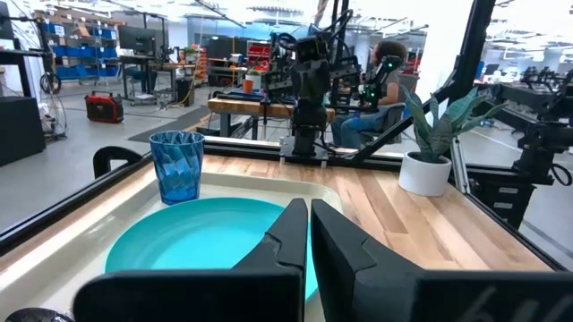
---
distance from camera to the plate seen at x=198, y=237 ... 401 mm
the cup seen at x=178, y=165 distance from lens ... 471 mm
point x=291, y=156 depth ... 748 mm
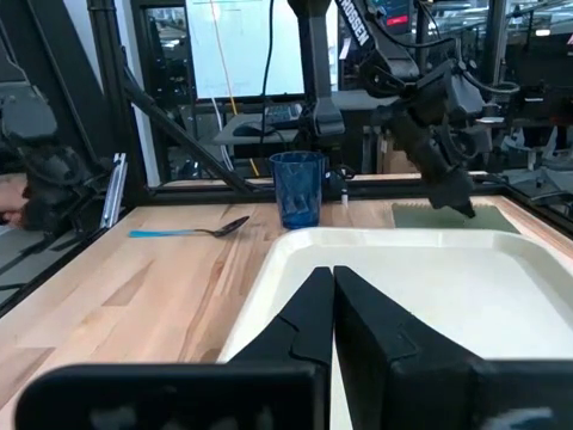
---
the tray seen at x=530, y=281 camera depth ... 441 mm
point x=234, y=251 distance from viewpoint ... 561 mm
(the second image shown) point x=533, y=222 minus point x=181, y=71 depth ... -2866 mm
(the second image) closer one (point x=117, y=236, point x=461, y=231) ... point x=461, y=231
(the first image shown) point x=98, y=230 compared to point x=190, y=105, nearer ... point x=98, y=230
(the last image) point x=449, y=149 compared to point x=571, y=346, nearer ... point x=571, y=346
